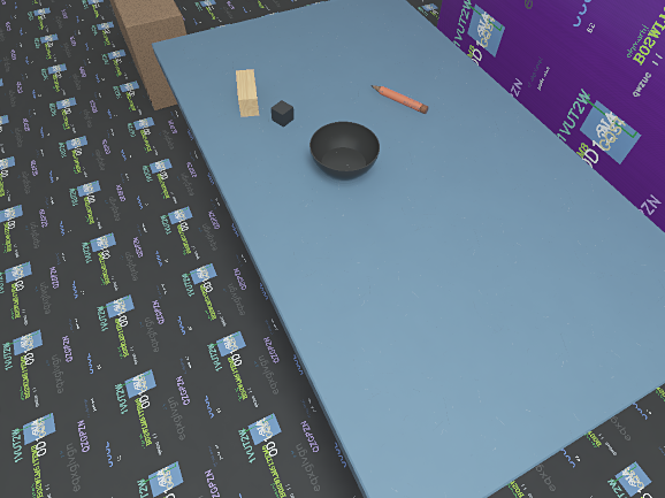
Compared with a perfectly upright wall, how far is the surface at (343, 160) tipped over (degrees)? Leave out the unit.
90
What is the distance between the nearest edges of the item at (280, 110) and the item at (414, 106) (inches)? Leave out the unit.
6
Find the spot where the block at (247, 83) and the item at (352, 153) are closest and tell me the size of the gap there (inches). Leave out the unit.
5
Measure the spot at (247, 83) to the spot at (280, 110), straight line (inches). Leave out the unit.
3
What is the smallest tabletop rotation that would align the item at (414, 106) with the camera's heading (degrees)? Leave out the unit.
57
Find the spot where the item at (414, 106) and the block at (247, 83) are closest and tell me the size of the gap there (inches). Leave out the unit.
8
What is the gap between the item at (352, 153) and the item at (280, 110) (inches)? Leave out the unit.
3
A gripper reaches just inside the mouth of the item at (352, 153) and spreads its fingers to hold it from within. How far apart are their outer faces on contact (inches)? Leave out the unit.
4
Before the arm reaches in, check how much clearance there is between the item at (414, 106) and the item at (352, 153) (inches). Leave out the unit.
5
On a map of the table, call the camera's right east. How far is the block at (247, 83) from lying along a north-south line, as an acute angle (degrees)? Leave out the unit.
12
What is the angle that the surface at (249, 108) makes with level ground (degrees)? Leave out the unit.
90
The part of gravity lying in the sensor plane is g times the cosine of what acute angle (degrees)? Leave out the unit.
57
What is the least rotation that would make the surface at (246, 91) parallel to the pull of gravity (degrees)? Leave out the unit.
90
